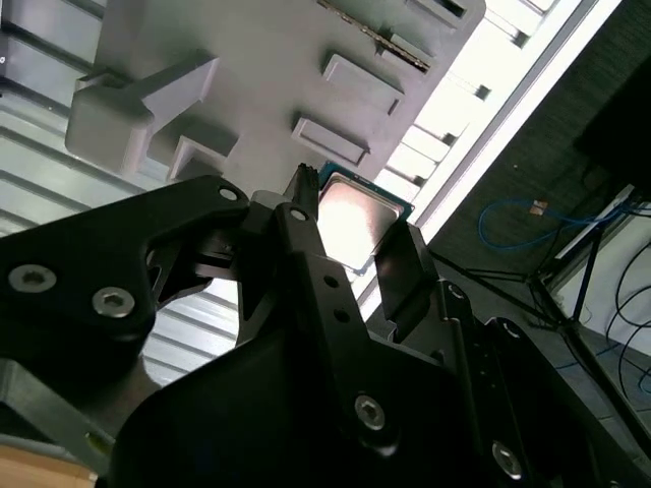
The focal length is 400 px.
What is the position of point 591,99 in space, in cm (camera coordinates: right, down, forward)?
(73.4, -39.0, 109.5)

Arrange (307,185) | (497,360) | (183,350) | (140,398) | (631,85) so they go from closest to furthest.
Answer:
(140,398)
(497,360)
(307,185)
(183,350)
(631,85)

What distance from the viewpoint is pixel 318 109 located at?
292mm

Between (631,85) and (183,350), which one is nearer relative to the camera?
(183,350)

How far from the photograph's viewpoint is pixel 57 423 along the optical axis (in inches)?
2.46

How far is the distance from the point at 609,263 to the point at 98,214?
145.9 centimetres

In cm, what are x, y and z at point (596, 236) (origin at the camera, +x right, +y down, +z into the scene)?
(75.6, -1.2, 110.8)

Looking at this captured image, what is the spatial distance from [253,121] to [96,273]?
0.811 feet

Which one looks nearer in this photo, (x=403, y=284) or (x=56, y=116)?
(x=403, y=284)

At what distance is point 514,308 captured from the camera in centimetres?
147.4

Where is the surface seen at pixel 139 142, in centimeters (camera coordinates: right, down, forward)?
(-7.7, -4.1, 16.7)

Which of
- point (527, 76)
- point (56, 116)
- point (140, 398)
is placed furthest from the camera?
point (56, 116)

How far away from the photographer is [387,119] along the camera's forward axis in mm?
295

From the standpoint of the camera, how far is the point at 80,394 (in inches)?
2.41

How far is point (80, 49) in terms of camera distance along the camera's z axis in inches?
11.05

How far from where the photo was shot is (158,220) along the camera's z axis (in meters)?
0.09

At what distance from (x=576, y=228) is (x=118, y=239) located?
147.6 centimetres

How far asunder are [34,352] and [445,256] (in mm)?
1412

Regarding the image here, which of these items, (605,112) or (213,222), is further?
(605,112)

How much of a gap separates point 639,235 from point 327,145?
4.146 ft

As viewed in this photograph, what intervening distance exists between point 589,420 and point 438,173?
0.827 feet

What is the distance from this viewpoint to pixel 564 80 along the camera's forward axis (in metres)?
1.07

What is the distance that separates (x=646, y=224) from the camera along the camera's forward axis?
45.03 inches
